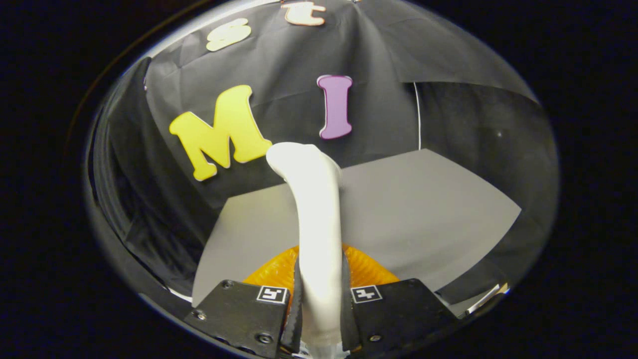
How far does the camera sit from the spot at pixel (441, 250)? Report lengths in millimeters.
145 mm
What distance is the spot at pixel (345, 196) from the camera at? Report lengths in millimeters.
290 mm
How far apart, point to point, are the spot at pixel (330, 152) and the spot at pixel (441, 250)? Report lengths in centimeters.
58.2 cm
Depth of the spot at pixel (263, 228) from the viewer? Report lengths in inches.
10.0 in
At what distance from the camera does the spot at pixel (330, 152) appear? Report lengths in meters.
0.659 m
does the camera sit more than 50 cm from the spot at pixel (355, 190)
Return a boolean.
false
